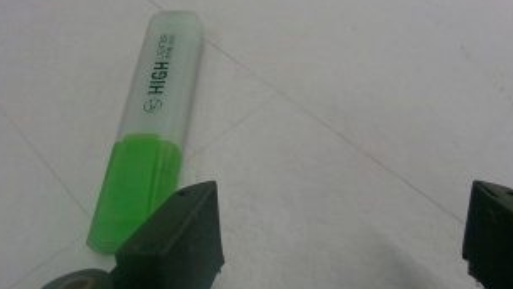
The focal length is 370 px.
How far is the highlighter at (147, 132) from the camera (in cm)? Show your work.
Actual span: about 2.5 cm
Edge pixels: (119, 125), (184, 143)
Apparent span = sqrt((184 - 119)^2 + (143 - 125)^2) = 67 px
Distance from the camera = focal length * actual span / apparent span = 370 * 2.5 / 67 = 13.8 cm
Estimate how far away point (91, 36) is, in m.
0.186
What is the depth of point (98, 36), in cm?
18.6
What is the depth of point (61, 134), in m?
0.154
